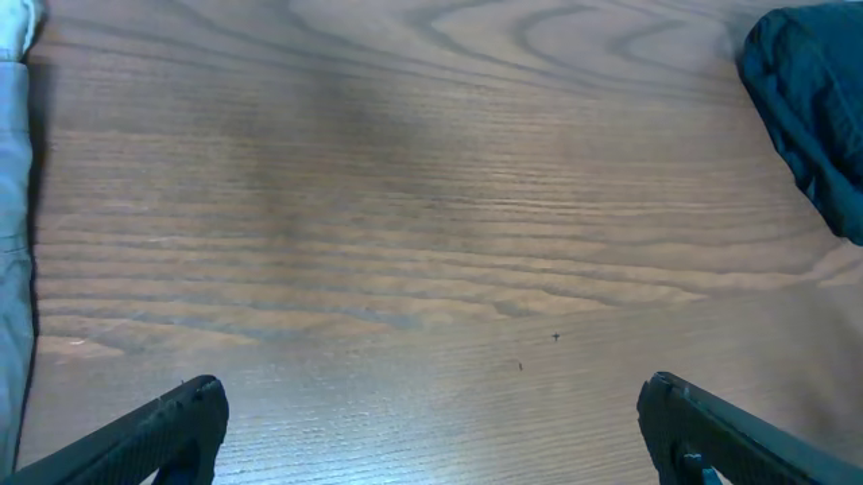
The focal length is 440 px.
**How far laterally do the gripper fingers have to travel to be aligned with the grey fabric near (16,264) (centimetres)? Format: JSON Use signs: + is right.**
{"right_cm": -23.0}

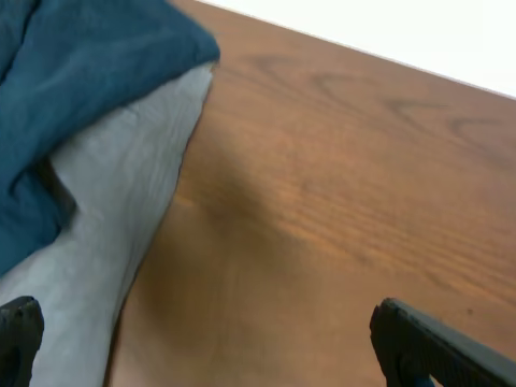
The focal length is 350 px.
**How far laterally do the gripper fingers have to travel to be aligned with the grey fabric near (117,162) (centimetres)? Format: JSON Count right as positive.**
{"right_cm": -8.5}

